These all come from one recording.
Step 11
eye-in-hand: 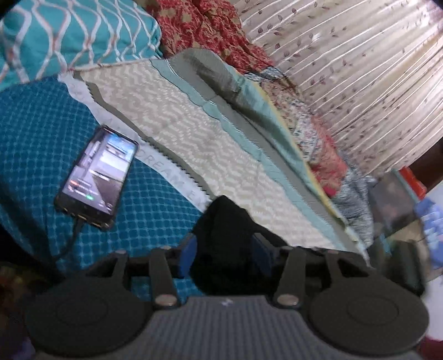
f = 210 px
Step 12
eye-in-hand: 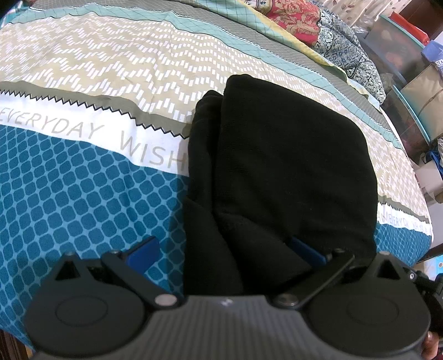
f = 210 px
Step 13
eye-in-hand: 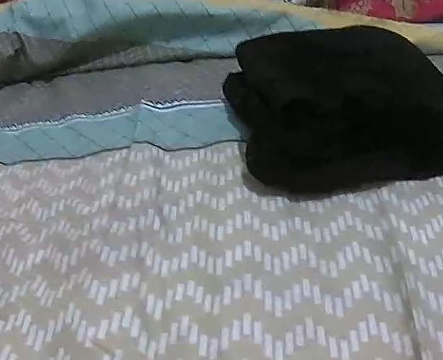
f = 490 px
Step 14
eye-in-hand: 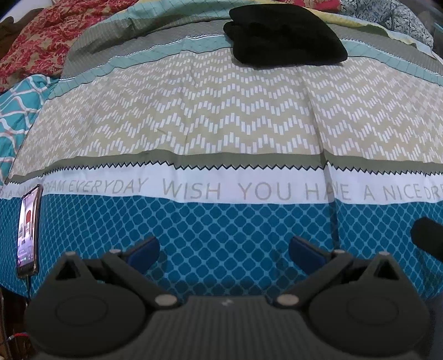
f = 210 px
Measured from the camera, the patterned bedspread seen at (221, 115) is 0.26 m away.
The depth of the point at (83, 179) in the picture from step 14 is 0.23 m.
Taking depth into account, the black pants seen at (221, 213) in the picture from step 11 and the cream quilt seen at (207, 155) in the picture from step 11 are 0.16 m apart.
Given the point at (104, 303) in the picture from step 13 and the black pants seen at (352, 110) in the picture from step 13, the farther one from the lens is the black pants seen at (352, 110) in the picture from step 13.
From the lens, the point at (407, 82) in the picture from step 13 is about 0.42 m away.
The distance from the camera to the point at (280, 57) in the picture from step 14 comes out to 0.29 m.
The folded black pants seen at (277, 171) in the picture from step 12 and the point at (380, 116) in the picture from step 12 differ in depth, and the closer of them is the folded black pants seen at (277, 171) in the picture from step 12.
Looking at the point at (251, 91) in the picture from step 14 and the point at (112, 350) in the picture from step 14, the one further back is the point at (251, 91) in the picture from step 14.
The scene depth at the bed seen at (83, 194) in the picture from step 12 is 0.12 m.
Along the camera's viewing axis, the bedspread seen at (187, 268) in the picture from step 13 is 0.35 m out.
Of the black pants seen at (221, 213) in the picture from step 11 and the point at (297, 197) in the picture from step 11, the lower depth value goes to the black pants seen at (221, 213) in the picture from step 11.
